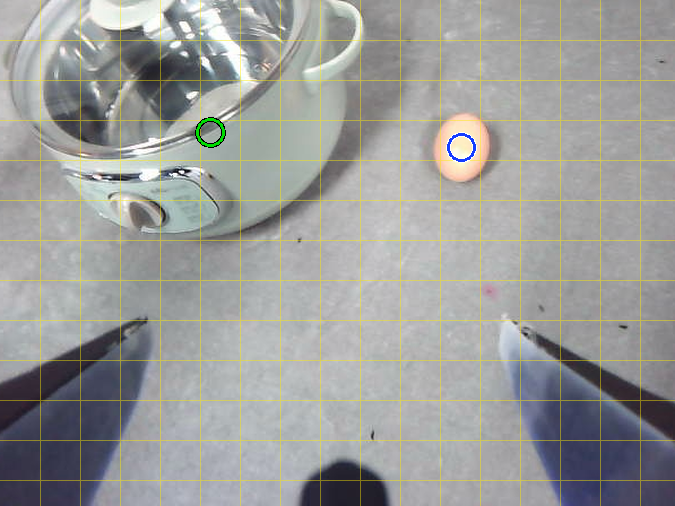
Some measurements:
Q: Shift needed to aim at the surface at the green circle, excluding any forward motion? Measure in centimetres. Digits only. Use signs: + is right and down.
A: (-8.1, -1.4)
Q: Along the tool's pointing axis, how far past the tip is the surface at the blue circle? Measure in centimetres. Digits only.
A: 27.8
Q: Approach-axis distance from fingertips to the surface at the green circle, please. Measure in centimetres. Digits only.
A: 21.3
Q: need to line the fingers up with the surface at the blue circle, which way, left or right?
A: right
